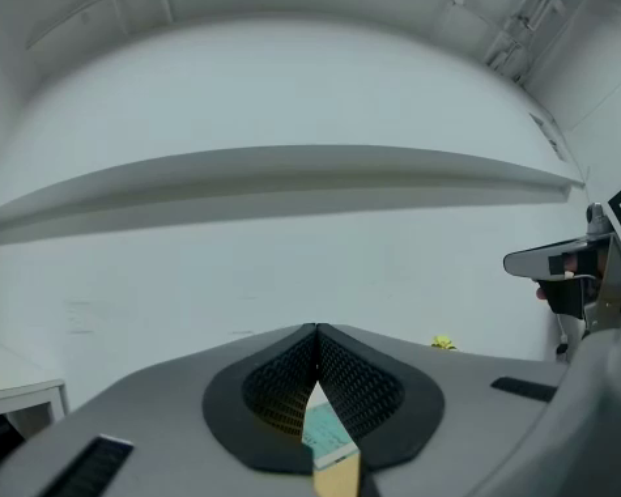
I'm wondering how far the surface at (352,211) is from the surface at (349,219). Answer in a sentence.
The distance separating the surface at (349,219) and the surface at (352,211) is roughly 3.2 cm.
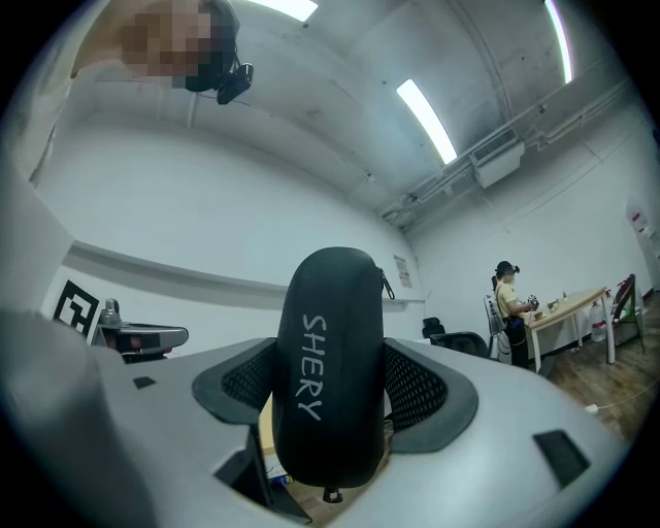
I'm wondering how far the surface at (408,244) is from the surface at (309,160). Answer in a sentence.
The distance separating the surface at (309,160) and the surface at (408,244) is roughly 252.7 cm.
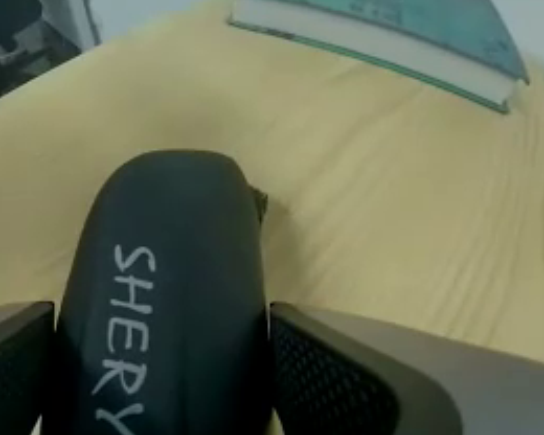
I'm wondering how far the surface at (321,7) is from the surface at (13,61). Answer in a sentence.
The distance separating the surface at (13,61) and the surface at (321,7) is roughly 161.6 cm.
